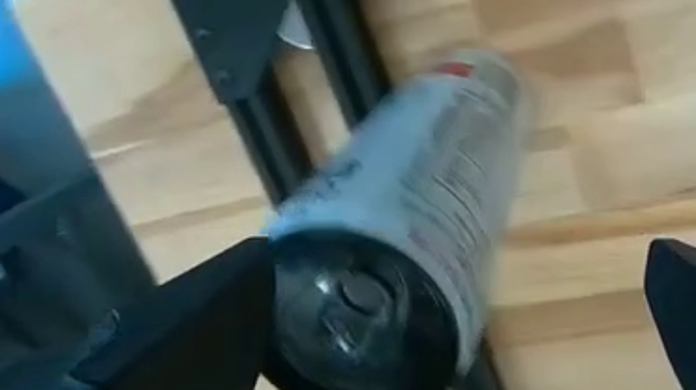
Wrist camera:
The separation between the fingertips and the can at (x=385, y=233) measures 2.1 centimeters.
